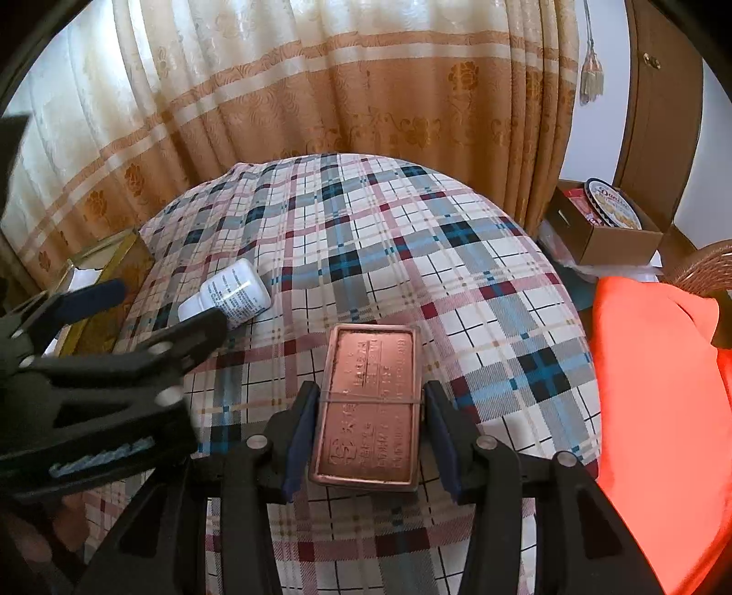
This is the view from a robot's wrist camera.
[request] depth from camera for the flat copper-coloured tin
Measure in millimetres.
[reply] Approx. 110 mm.
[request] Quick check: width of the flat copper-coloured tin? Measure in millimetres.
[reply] Approx. 40 mm.
